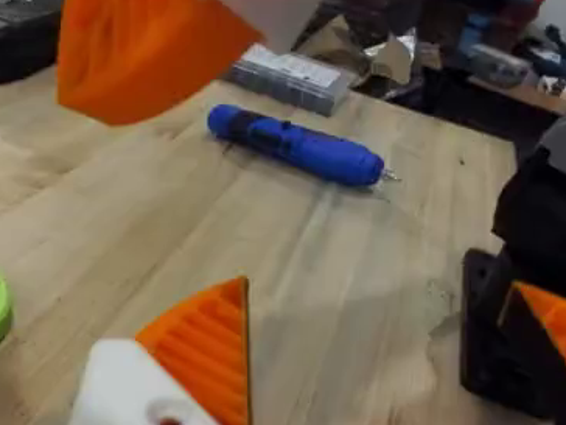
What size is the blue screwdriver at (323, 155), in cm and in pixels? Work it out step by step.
Physical span ≈ 23.6 cm
Opposite edges: (207, 120), (396, 178)
Span in the image = sqrt((396 - 207)^2 + (178 - 120)^2) = 198 px
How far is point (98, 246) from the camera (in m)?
0.46
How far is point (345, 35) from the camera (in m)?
1.51
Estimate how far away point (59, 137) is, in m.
0.58
